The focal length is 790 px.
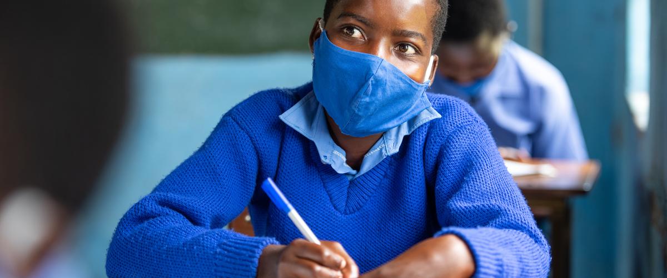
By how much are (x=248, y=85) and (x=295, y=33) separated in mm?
351

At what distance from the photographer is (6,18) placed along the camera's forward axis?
90cm

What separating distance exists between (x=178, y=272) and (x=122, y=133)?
227mm

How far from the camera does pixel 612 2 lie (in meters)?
4.02

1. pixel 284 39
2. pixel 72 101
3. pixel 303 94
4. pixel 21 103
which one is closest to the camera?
pixel 21 103

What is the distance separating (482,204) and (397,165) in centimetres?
19

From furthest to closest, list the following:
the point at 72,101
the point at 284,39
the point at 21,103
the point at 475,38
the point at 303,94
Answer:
the point at 284,39 → the point at 475,38 → the point at 303,94 → the point at 72,101 → the point at 21,103

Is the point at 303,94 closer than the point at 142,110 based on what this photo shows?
Yes

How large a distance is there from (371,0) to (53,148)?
0.56 meters

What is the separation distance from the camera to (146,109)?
4.01 metres

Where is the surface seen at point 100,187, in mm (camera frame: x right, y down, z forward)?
(-289, 60, 987)

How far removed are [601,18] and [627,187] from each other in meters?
1.15

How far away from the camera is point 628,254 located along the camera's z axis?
3.16m

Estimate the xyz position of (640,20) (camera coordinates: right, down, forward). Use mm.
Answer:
(1377, -531, 3566)

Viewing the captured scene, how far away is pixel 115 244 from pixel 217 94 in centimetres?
283

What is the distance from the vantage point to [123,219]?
1.23 m

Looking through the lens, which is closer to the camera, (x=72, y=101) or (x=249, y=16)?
(x=72, y=101)

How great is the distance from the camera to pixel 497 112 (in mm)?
3264

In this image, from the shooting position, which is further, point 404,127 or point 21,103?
point 404,127

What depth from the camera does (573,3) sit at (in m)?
4.09

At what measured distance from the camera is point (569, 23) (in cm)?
411

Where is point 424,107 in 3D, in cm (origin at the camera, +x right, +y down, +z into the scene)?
(15, -5, 130)

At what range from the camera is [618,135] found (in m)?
3.96
